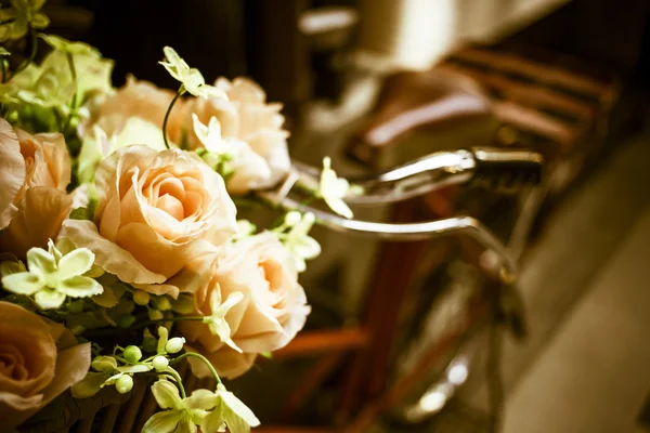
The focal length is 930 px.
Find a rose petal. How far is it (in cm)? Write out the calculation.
Position in the image: (108, 253)
Edge pixels: (63, 223), (159, 283)
Apparent size = sqrt((159 - 63)^2 + (283 - 223)^2) = 113 px
True size: about 5.7 cm
Depth = focal length * true size / apparent size = 930 * 5.7 / 113 = 46.9 cm
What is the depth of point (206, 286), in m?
0.49
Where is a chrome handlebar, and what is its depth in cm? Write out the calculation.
Position in the image: (418, 185)
Edge pixels: (264, 198), (540, 179)
Apparent size = sqrt((540 - 264)^2 + (198 - 179)^2) = 277 px
True size: about 20.0 cm
Depth = focal length * true size / apparent size = 930 * 20.0 / 277 = 67.1 cm
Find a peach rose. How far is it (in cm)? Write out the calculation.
Position in the image: (153, 215)
Edge pixels: (77, 246), (222, 185)
Apparent size = sqrt((222 - 77)^2 + (246 - 185)^2) = 157 px
True size: about 8.1 cm
Depth = focal length * true size / apparent size = 930 * 8.1 / 157 = 48.0 cm
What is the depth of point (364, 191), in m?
0.65
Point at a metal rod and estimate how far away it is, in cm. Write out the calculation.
Position in the image: (407, 228)
Edge pixels: (262, 196), (503, 244)
Apparent size = sqrt((503 - 262)^2 + (244 - 196)^2) = 246 px
True size: about 17.1 cm
Depth = focal length * true size / apparent size = 930 * 17.1 / 246 = 64.6 cm
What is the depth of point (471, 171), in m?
0.69
